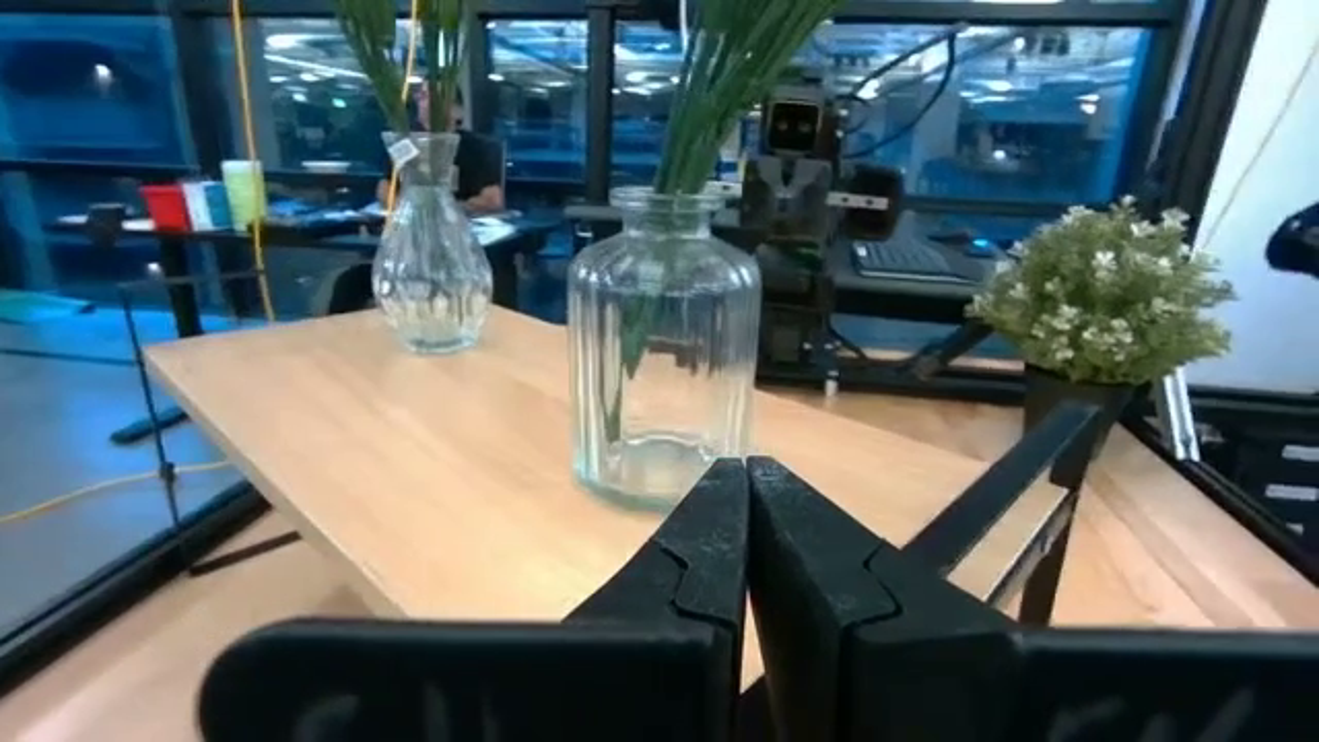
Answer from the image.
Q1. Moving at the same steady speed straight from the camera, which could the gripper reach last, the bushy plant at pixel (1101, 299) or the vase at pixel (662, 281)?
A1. the bushy plant

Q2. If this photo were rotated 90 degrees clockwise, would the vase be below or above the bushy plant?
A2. above

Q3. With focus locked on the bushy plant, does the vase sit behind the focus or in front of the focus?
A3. in front of the focus

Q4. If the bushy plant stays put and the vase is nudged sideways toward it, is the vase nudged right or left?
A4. right

